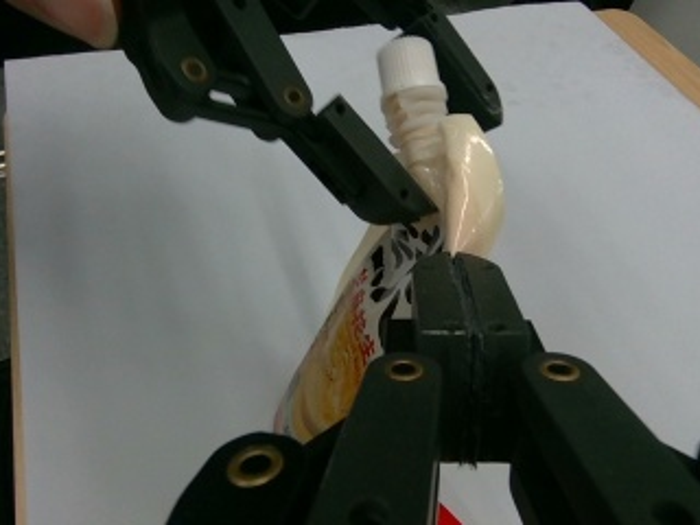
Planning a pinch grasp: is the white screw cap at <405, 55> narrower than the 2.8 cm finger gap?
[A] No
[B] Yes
B
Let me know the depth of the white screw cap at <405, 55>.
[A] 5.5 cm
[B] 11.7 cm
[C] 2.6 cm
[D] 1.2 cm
B
